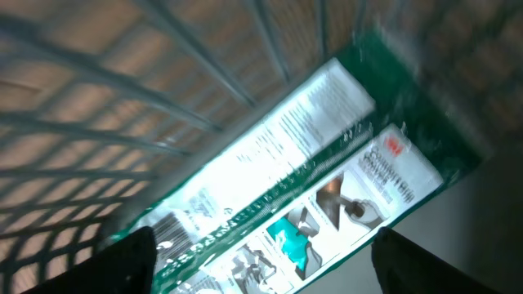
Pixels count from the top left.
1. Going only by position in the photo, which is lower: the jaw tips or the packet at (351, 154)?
The jaw tips are lower in the photo.
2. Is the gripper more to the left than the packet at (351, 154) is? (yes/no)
yes
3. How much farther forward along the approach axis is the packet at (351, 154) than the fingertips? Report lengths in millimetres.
Looking down the gripper's axis, the fingertips are behind the packet at (351, 154) by 119 millimetres.
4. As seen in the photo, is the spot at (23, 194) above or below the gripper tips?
The spot at (23, 194) appears above the gripper tips in the photo.
